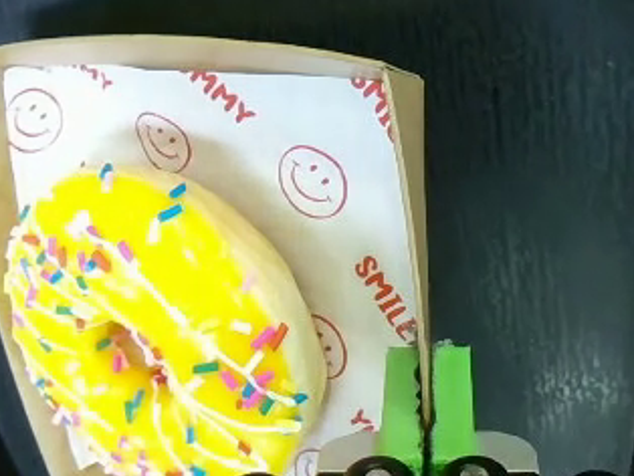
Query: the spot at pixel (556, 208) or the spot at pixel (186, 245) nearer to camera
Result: spot at pixel (186, 245)
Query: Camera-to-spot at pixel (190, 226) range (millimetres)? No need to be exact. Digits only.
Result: 155
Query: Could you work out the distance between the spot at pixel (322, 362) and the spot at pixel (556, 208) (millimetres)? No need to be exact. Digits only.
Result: 81
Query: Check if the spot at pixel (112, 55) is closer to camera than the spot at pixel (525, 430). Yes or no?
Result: Yes.
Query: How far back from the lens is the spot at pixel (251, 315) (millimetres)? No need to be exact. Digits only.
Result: 157
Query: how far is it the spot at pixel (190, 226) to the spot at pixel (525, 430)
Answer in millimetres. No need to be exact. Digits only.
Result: 144
